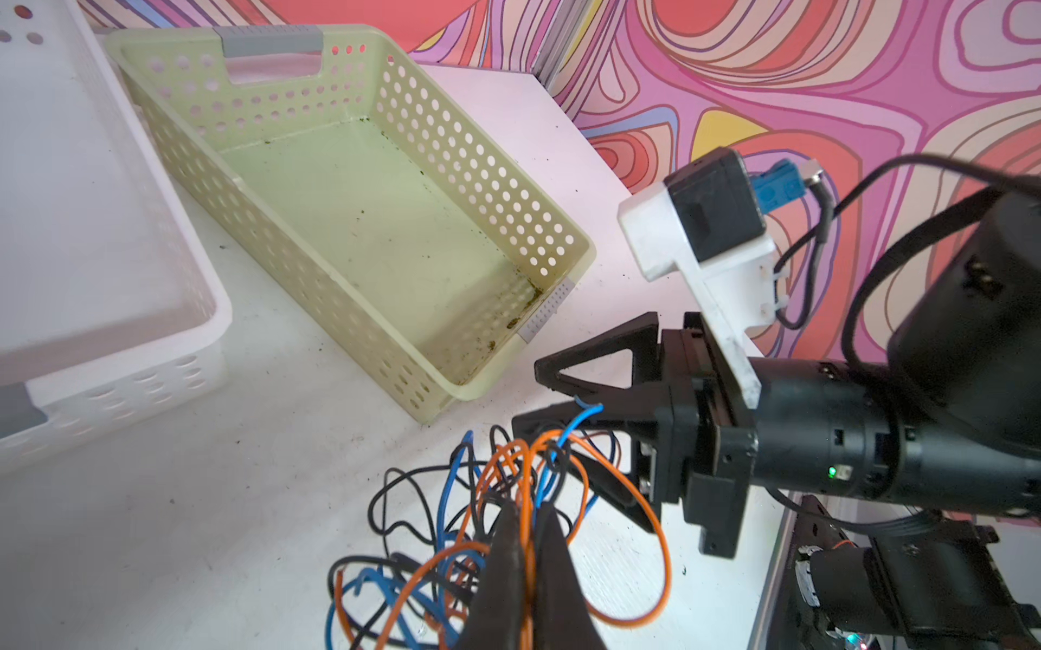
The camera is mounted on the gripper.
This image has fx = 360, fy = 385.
In the real world, how wide is the straight pale-green perforated plastic basket at <366, 193> in cm? Approx. 28.9 cm.
Quick one: depth of the straight pale-green perforated plastic basket at <366, 193> in cm? Approx. 34.9 cm.
Compute the depth of the white basket at <114, 299> in camera coordinates. Give it in cm. Approx. 21.6 cm.
